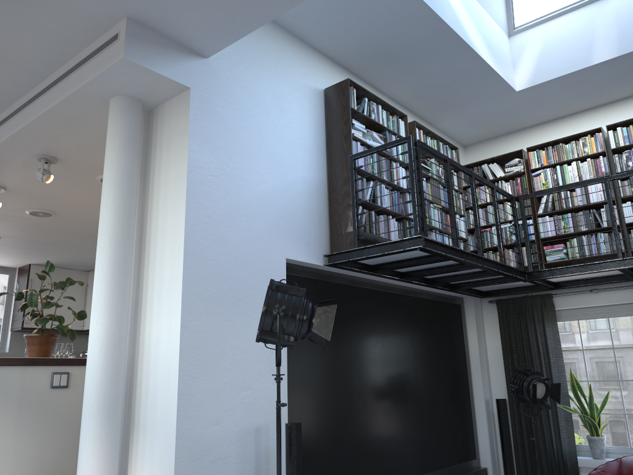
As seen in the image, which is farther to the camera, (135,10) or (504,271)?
(504,271)

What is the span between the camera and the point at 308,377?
441 cm

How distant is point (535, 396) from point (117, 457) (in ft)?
13.1

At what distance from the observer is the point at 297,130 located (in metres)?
4.77

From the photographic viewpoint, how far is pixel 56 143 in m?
4.77

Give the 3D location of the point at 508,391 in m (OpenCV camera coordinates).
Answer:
(2.27, 2.08, 6.48)

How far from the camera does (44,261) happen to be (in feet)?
30.4

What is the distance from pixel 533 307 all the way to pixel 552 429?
53.3 inches

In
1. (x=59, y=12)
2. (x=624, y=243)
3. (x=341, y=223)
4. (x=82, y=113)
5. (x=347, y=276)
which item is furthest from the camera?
(x=624, y=243)

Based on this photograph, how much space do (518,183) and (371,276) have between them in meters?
2.66

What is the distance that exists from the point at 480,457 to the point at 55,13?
615cm

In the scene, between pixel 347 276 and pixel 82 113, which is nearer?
pixel 82 113

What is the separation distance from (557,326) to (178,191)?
4731 millimetres

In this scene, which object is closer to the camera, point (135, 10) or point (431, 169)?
point (135, 10)

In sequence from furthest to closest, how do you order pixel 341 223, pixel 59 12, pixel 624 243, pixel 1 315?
pixel 1 315
pixel 624 243
pixel 341 223
pixel 59 12

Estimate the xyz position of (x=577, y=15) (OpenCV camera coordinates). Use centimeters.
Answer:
(279, -214, 586)

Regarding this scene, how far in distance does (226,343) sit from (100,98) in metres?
2.01

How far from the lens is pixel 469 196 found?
23.3ft

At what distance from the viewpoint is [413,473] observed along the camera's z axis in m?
5.27

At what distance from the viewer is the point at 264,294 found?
13.3 ft

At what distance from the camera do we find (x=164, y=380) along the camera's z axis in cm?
343

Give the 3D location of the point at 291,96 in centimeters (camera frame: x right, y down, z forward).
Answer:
(-22, -104, 481)

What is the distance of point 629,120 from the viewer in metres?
6.03
